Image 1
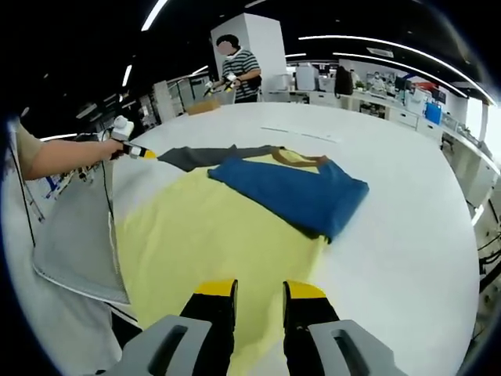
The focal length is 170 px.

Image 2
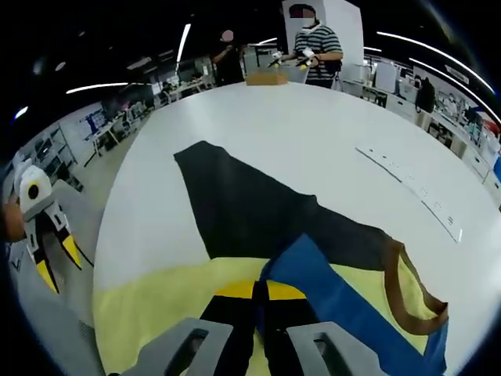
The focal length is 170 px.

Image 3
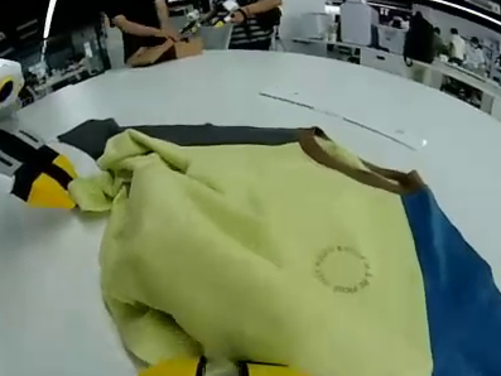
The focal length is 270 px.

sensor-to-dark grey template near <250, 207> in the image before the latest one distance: 0.212 meters.
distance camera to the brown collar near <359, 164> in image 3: 0.236 meters.
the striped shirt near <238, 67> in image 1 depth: 1.249 meters.
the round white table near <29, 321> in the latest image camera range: 0.113 meters.
